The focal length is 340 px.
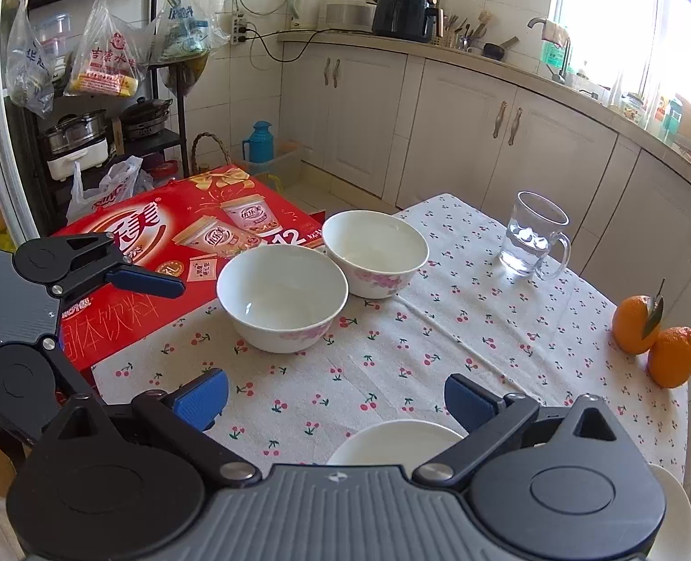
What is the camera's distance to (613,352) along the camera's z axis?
0.335m

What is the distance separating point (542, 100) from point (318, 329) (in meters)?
1.081

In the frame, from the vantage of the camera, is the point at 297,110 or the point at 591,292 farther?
the point at 297,110

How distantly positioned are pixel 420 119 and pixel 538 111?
0.473 m

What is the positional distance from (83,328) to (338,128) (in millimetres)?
1468

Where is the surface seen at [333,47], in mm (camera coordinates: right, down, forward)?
(-49, -1075, 1281)

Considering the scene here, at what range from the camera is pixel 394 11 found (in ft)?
3.340

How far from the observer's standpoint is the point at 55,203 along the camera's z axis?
0.837 m

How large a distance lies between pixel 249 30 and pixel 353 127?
724mm

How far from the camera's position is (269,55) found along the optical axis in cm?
142.3

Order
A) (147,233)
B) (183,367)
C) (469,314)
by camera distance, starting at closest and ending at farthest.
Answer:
(183,367) → (469,314) → (147,233)

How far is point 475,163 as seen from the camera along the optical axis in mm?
1129

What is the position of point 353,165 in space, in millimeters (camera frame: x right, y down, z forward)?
(40, -551, 1551)

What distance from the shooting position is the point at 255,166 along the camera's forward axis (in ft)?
4.758

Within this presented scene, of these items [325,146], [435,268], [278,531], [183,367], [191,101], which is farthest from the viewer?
[325,146]

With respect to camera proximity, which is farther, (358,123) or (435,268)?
(358,123)

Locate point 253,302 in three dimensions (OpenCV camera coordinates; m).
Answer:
(-0.086, 0.020, 0.309)

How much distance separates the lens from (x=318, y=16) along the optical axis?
134.2 cm

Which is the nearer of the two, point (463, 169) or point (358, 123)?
point (463, 169)

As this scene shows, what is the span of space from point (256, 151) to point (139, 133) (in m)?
0.599

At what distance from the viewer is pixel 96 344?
0.280 metres

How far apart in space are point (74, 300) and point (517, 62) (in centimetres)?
173.6

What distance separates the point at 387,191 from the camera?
147.6 centimetres
